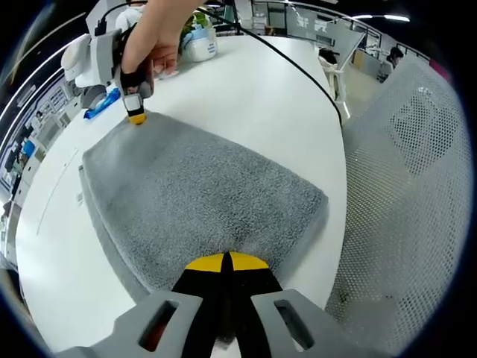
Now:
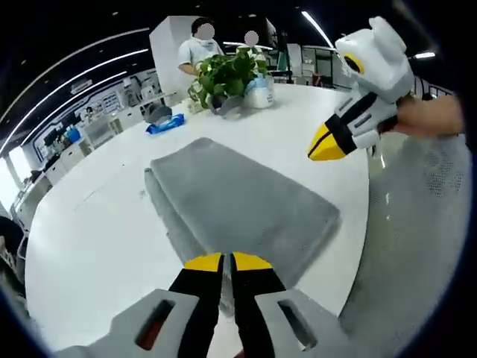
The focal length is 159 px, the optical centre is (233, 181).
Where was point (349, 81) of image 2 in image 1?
[305, 32]
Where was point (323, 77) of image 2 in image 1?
[276, 29]
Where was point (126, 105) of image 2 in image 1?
[71, 96]
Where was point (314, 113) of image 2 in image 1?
[264, 58]
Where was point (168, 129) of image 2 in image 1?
[105, 108]
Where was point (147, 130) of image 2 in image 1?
[85, 116]
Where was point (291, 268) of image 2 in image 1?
hidden
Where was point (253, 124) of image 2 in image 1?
[191, 78]
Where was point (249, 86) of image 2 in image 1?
[185, 39]
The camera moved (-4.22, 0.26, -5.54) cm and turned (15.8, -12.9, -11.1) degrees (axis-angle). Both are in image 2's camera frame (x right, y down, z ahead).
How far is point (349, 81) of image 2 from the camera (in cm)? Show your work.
Same point in image 1: (305, 32)
Lens distortion: too large to triangulate
Depth ~ 400.3 cm
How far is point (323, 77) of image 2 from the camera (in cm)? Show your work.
Same point in image 1: (276, 29)
Lens distortion: too large to triangulate
Depth ~ 466.9 cm
